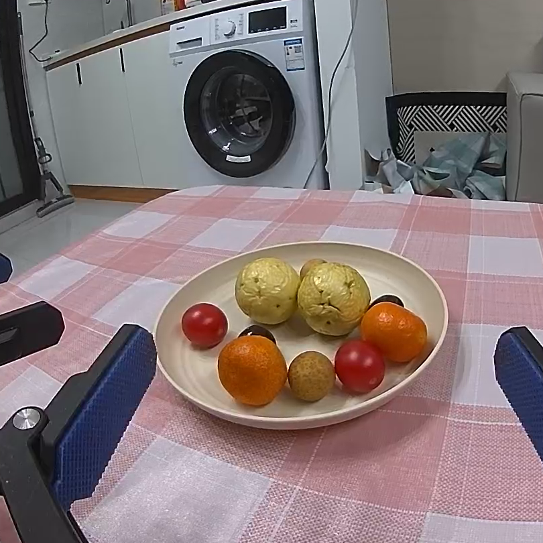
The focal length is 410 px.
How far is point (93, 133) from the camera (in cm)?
191.7
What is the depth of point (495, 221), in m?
0.42
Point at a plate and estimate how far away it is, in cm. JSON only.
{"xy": [189, 367], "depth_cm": 24.6}
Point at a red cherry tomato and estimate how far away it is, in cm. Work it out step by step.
Location: (360, 363)
Edge pixels: (338, 377), (380, 353)
Size in the image = √((380 − 338)² + (377 − 353)²) = 48 px
Actual size ≈ 2.6 cm
Depth = focal length × actual size / size in the image = 410 × 2.6 / 48 = 22.2 cm
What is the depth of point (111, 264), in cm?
40.3
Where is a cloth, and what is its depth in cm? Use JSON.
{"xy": [419, 511], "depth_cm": 14.7}
